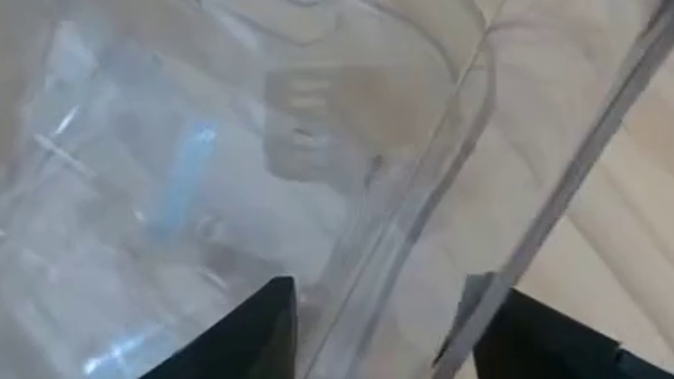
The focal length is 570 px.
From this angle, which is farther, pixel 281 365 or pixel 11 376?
pixel 11 376

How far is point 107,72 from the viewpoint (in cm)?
25.5

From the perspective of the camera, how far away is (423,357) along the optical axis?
0.786 ft

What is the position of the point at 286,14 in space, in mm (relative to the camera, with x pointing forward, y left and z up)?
(271, 24, 83)

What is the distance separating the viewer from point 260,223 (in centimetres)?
24.4

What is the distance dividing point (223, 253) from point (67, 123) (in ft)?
0.29

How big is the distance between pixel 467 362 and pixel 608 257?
0.08 meters

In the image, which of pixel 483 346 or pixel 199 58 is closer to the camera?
pixel 483 346

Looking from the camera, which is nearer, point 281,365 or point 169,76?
point 281,365

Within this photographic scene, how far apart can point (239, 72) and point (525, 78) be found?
13.8cm

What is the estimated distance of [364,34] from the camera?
0.27 meters

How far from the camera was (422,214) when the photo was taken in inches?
10.00

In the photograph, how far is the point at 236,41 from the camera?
0.868 ft

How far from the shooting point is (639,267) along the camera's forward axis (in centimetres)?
26.1

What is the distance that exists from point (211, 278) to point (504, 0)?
19.7 centimetres

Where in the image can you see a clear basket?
[483, 48]

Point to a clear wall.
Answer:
(432, 214)

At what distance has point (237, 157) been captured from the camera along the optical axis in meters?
0.25

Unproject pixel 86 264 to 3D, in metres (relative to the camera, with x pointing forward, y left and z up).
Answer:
(0.233, 0.103, -0.031)
